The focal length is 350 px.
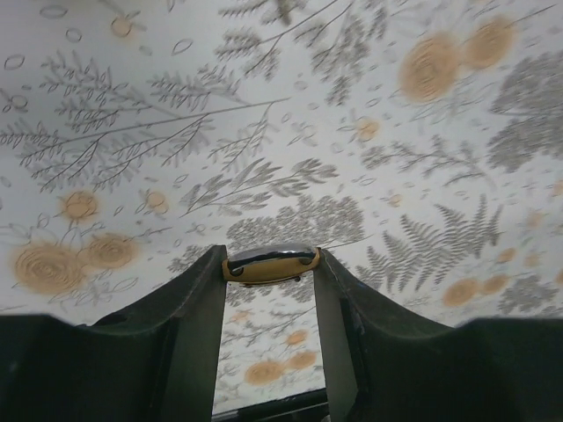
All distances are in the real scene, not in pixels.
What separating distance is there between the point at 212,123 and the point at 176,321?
15.1 centimetres

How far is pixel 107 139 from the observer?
0.636ft

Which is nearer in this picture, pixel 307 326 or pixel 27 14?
pixel 307 326

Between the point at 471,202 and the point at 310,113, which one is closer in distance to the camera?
the point at 310,113

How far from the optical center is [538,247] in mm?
341

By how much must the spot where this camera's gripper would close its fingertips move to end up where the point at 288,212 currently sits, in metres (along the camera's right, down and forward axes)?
(0.012, -0.019, 0.100)

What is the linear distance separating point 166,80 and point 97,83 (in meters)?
0.04

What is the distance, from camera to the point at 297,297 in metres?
0.30

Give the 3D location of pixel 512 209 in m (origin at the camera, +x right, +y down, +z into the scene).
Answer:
(0.210, -0.004, 0.302)

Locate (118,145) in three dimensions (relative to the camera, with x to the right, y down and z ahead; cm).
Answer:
(-9.0, -3.9, 19.7)

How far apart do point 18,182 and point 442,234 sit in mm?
313

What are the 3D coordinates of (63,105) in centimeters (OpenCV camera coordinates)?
(-11.1, -5.8, 18.0)

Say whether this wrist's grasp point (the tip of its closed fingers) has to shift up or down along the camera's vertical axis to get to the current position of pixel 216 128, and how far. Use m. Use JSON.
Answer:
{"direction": "up", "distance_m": 0.069}

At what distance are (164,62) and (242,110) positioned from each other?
0.160ft

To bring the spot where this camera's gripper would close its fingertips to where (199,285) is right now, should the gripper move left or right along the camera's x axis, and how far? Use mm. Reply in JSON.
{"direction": "left", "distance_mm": 20}

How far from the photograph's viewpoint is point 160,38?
6.84 inches

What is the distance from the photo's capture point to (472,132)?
0.25m

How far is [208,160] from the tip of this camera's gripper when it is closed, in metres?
0.09

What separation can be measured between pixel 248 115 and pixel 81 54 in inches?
3.56

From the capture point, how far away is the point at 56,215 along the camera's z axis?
211mm

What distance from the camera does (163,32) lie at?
17.3cm

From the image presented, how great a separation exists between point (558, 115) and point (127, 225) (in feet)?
1.06

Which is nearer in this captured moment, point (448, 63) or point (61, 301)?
point (448, 63)

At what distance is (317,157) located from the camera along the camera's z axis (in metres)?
0.23

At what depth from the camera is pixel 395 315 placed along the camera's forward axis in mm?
77

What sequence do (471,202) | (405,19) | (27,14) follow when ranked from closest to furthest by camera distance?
(27,14)
(405,19)
(471,202)

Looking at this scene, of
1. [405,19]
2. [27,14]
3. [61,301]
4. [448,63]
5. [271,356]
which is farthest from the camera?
[271,356]
